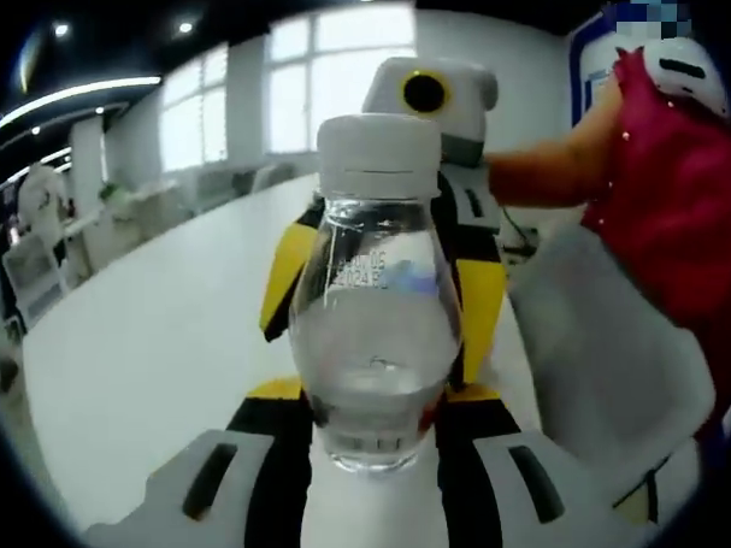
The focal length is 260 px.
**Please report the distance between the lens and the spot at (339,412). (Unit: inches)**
2.7 in

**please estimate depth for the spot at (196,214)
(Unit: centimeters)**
206.2 cm

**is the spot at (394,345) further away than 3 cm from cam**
yep

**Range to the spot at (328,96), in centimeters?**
217.9 cm

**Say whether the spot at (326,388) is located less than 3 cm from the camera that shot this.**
nope

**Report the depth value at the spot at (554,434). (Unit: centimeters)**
19.8 cm

